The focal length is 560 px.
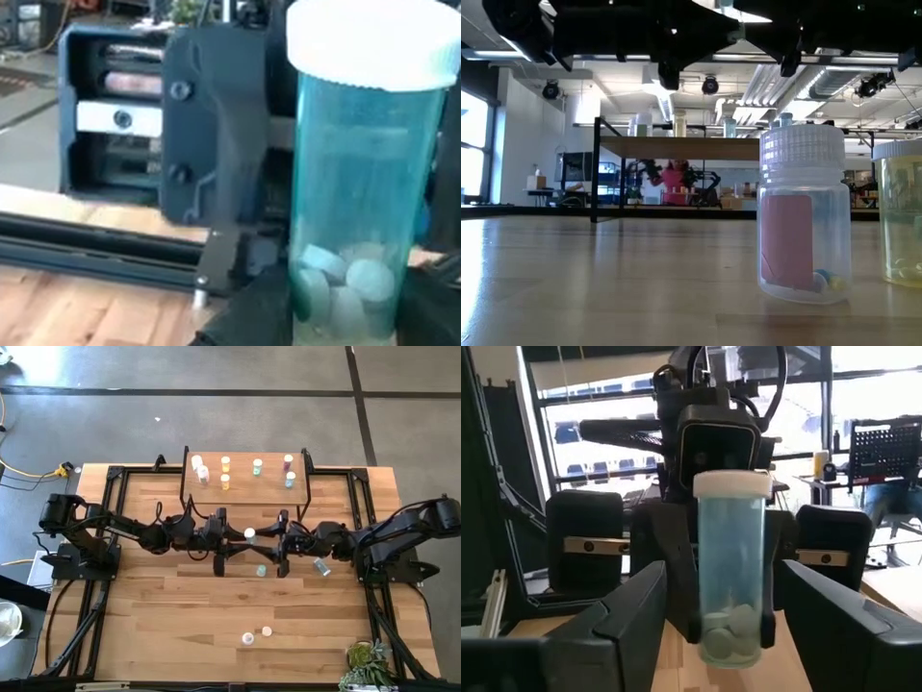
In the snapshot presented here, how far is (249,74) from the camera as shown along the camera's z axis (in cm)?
14.1

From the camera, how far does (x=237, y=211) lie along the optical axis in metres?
0.132

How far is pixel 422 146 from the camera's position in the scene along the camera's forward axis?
0.083 m

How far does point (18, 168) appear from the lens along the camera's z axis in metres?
3.038

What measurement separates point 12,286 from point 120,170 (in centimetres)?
38.9

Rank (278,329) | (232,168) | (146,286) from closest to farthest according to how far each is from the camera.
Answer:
(278,329) < (232,168) < (146,286)

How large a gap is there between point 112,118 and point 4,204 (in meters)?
0.530

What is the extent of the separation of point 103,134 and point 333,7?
114 millimetres

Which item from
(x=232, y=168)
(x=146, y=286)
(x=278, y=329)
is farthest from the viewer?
(x=146, y=286)

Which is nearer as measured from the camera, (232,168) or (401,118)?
(401,118)

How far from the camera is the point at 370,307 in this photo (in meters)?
0.093

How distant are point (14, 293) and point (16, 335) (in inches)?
2.39

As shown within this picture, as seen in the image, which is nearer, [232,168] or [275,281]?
[275,281]

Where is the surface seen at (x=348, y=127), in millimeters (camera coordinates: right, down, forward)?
(18, -7, 82)

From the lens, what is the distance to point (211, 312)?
516mm

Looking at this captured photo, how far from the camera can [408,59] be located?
2.94 inches

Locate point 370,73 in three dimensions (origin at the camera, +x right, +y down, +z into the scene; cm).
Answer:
(2.0, -1.4, 7.6)

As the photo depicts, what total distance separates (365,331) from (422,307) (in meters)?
0.015

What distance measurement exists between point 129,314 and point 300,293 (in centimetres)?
42.9

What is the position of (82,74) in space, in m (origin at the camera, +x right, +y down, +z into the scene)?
(-0.044, -0.030, 0.178)

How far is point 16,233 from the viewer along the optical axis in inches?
23.41

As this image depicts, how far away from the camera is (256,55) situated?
144mm
